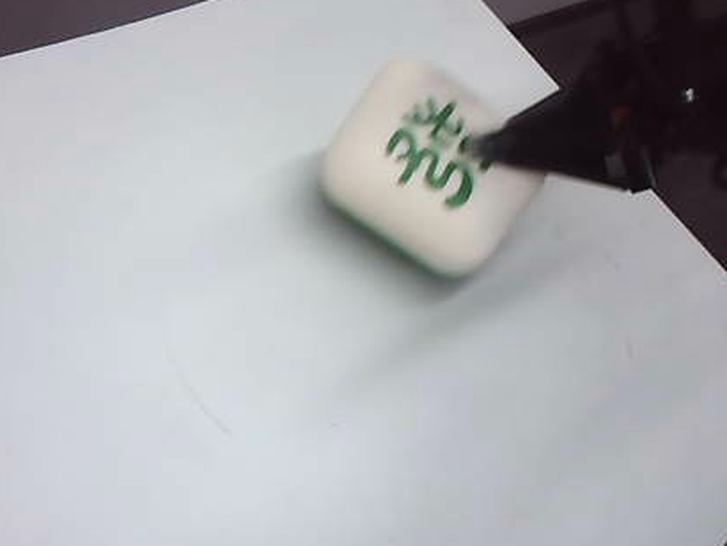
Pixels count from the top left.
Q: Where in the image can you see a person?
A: I can't find the person in this picture.
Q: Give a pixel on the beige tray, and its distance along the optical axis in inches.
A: I can't answer that: there isn't a beige tray in the photo.
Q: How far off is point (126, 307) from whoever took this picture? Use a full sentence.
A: The photo places point (126, 307) at a depth of 15.0 inches.
